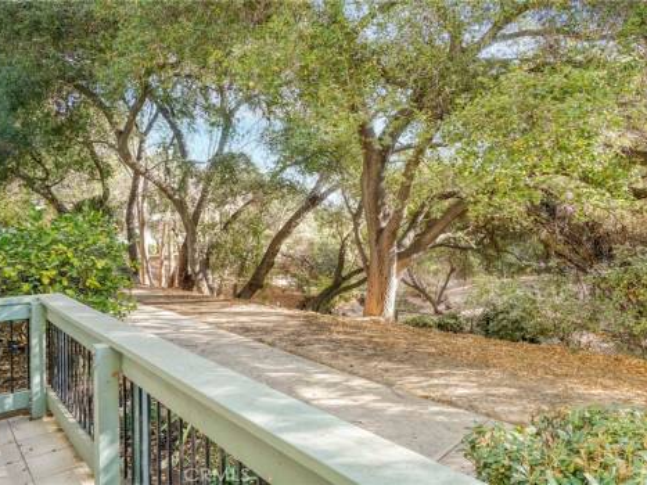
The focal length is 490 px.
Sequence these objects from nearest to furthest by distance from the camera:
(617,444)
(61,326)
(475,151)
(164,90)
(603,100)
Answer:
1. (617,444)
2. (61,326)
3. (603,100)
4. (475,151)
5. (164,90)

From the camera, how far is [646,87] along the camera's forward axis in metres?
5.98

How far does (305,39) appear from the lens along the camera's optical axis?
6.77 m

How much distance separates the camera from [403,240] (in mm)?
11088

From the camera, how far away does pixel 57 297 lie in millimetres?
3518

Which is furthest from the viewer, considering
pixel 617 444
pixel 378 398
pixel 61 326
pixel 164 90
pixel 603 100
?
pixel 164 90

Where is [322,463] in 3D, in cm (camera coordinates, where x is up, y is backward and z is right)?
(-49, -109, 0)

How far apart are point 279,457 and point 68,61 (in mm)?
10651

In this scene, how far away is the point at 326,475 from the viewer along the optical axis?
1.08 meters

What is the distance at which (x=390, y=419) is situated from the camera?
3843 millimetres

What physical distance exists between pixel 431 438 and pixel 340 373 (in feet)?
5.59

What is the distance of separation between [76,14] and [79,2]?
0.27 metres

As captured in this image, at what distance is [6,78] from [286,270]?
31.8 feet

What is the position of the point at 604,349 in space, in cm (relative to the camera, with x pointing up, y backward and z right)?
(-154, -697, 404)

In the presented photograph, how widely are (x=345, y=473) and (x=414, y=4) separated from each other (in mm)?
6448

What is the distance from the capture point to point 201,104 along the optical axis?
11242 millimetres

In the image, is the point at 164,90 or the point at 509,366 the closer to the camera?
the point at 509,366

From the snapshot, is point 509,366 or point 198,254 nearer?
point 509,366

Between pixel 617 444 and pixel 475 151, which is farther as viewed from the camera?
pixel 475 151

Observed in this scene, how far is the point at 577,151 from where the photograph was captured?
571 centimetres

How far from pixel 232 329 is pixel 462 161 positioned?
4.01 m

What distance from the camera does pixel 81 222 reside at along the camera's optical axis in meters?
4.60

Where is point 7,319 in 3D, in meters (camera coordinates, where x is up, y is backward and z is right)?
(-0.54, -3.49, -2.21)
